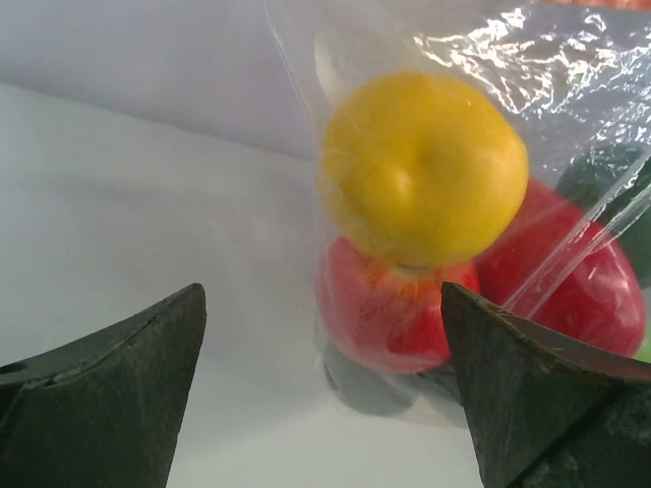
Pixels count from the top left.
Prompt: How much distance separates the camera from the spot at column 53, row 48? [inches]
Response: Depth: 18 inches.

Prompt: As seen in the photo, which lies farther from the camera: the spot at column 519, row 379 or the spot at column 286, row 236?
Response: That would be the spot at column 286, row 236.

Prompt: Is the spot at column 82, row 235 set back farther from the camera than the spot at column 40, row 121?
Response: nope

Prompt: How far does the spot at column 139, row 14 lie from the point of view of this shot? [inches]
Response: The camera is 19 inches from the spot at column 139, row 14.

